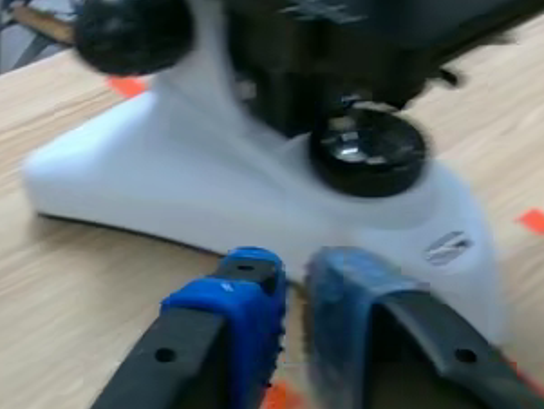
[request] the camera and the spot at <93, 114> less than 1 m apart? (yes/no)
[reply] yes
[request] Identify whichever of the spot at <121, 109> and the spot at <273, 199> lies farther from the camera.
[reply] The spot at <121, 109> is further.
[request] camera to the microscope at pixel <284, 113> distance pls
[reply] It's 0.378 m away.
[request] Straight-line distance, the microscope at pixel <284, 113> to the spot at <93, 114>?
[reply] My estimate is 0.220 m.
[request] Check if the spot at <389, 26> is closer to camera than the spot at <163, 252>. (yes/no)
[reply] yes
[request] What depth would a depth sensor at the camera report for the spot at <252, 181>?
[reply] Maybe 0.386 m.
